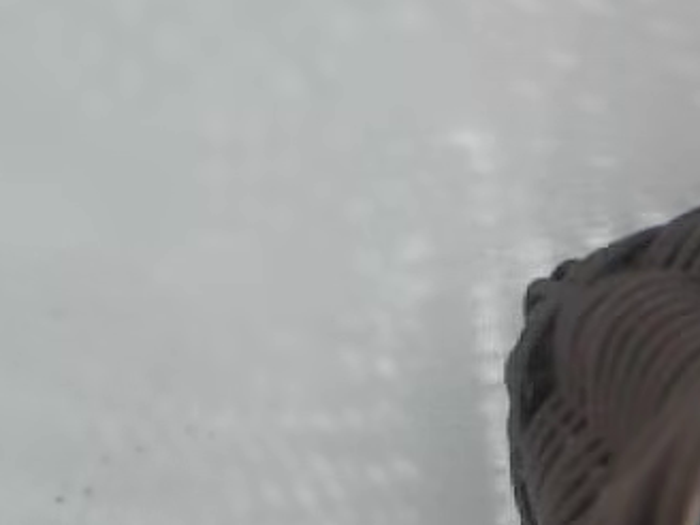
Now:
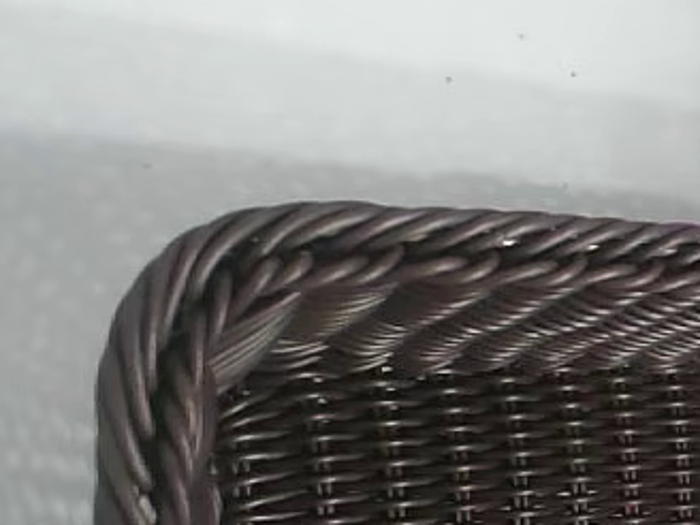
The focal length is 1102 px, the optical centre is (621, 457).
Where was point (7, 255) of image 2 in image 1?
[187, 110]
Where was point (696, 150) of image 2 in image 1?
out of view
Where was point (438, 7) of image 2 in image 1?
out of view
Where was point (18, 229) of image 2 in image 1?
[196, 62]
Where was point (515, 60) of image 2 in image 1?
out of view
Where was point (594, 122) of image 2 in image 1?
out of view
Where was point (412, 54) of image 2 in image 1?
out of view
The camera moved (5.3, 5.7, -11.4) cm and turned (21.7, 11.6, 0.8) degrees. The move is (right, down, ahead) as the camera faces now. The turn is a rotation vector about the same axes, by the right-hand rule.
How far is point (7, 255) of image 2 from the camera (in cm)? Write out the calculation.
Match in image 1: (187, 110)
Lens distortion: small
Without the rotation = (187, 110) rotated by (-21.7, -11.6, -0.8) degrees = (-73, 534)
Shift in y = 534 - 255 = 279 px
Pixels from centre = 534 - 457 = 77 px
Depth = (focal length × move down - pixels from centre × move ahead) / shift = (1102 × 5.7 - 77 × (-11.4)) / 279 = (6281.4 - (-877.8)) / 279 = 7159.2 / 279 = 25.7 cm
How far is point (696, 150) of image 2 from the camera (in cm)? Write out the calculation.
Match in image 1: out of view, so can't triangulate
Estimated depth ≈ 35.9 cm
